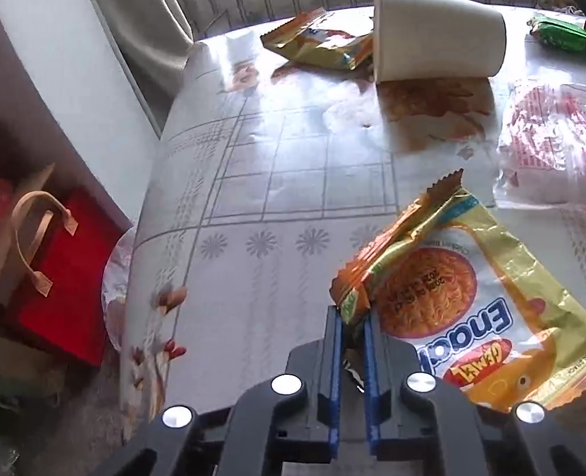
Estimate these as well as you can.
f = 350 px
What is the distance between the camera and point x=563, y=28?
Approximately 7.9 inches.
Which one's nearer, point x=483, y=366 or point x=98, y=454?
Closer: point x=483, y=366
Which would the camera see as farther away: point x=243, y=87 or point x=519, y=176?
Point x=243, y=87 is the farther one.
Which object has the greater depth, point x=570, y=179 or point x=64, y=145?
Point x=64, y=145 sits farther back.
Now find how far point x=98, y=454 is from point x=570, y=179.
Roughly 35.9 inches.
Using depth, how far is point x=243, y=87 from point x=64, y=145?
Estimated: 23.6 inches.
